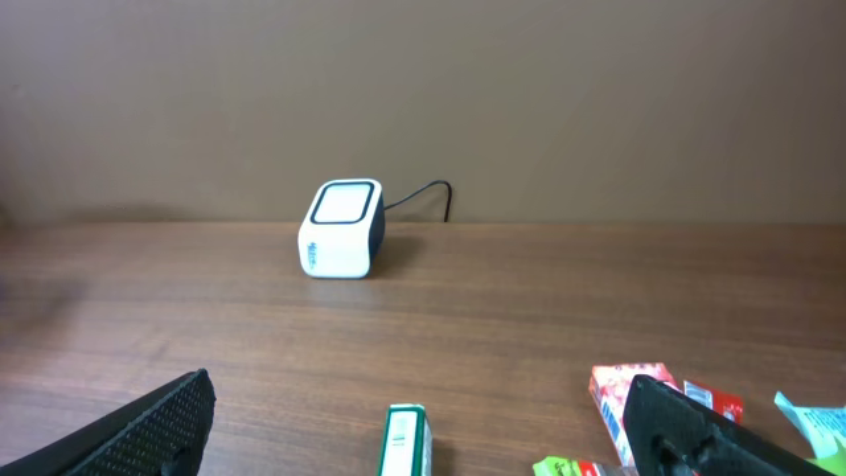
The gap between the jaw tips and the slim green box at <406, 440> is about 19 centimetres.
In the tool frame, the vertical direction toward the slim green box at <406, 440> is down.
